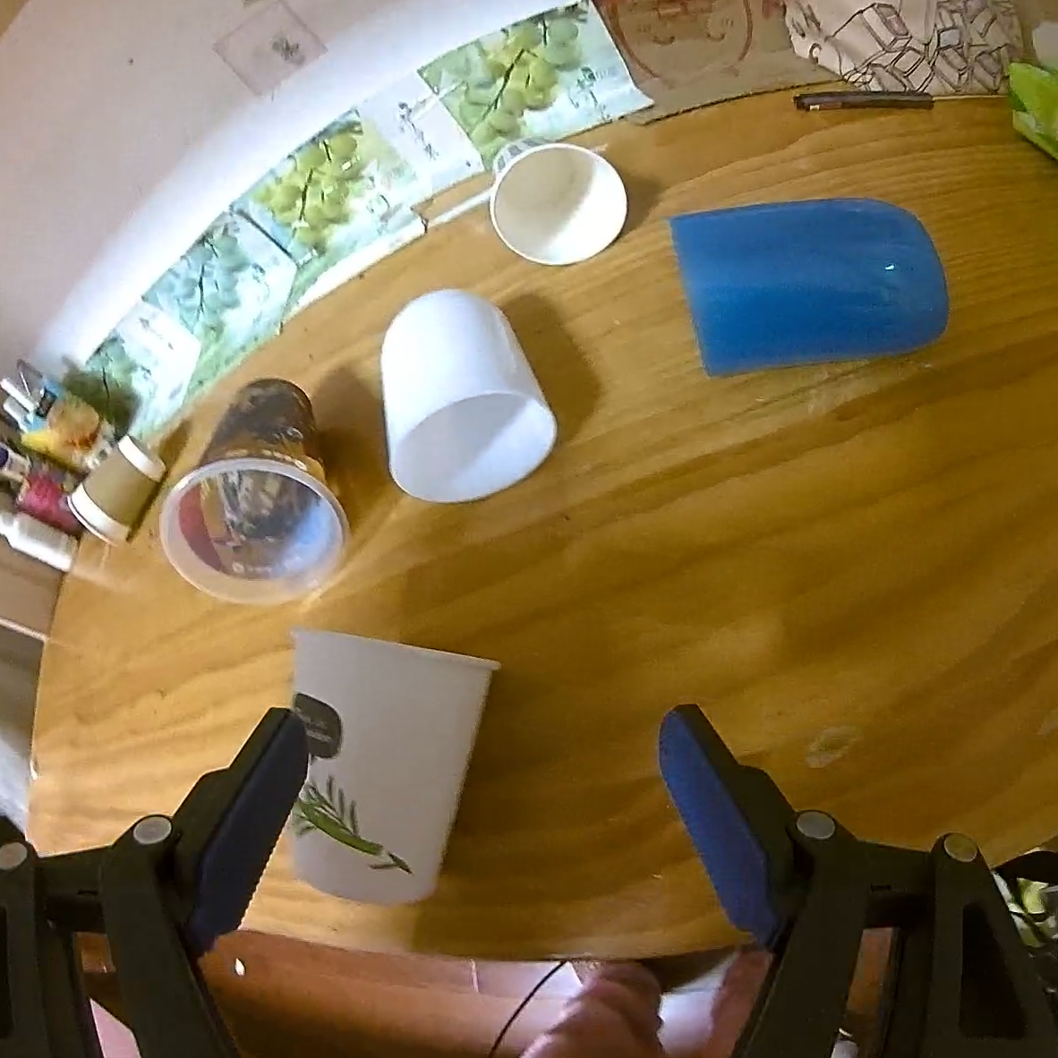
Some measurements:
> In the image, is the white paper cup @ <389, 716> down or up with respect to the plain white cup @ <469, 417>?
down
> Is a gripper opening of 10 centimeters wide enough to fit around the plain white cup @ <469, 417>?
Yes
